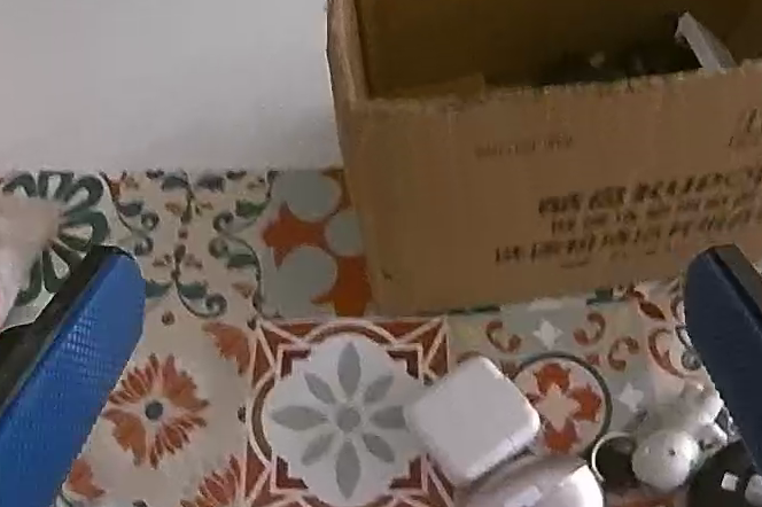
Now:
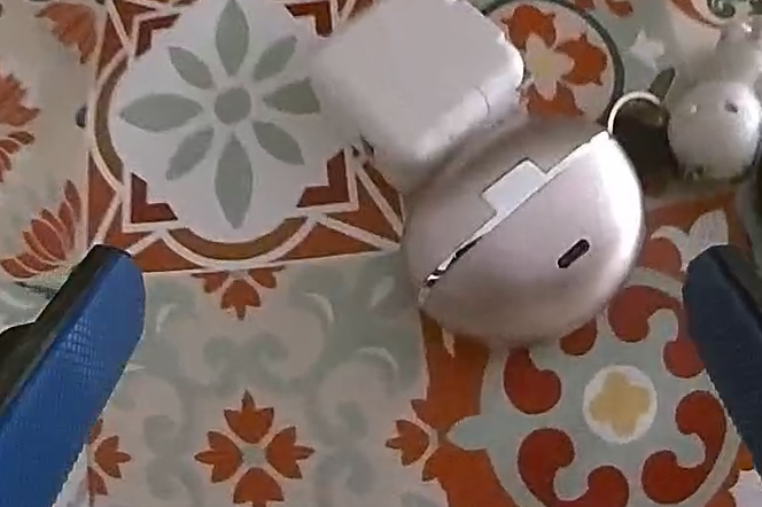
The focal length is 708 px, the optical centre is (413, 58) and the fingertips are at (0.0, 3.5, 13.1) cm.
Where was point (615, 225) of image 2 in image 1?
out of view
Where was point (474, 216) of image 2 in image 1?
out of view
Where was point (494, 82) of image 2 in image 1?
[519, 433]
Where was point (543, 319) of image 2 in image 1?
out of view
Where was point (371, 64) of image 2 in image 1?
[442, 419]
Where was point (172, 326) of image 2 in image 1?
out of view
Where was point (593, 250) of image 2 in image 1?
out of view
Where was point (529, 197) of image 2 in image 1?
[533, 505]
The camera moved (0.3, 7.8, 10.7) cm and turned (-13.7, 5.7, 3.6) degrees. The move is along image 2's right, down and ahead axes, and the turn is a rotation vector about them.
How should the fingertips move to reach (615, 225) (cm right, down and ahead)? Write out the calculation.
Same point in image 1: out of view, so can't triangulate
Estimated depth ~ 15.7 cm
Right of the camera ~ 4.7 cm
Down from the camera ~ 3.9 cm
Offset = (right, down, depth) - fingertips = (4.7, 3.9, 15.7) - (0.0, 3.5, 13.1) = (4.7, 0.4, 2.6) cm
Between the fingers? no
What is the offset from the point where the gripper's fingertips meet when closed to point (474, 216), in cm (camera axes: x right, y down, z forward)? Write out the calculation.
Same point in image 1: out of view, so can't triangulate
Estimated depth ~ 15.8 cm
Right of the camera = (x - centre x) * depth / focal length = (474 - 413) * 15.8 / 708 = 1.4 cm
Down from the camera = (y - centre y) * depth / focal length = (216 - 58) * 15.8 / 708 = 3.5 cm
Offset = (right, down, depth) - fingertips = (1.4, 3.5, 15.8) - (0.0, 3.5, 13.1) = (1.4, 0.0, 2.7) cm
Between the fingers? no
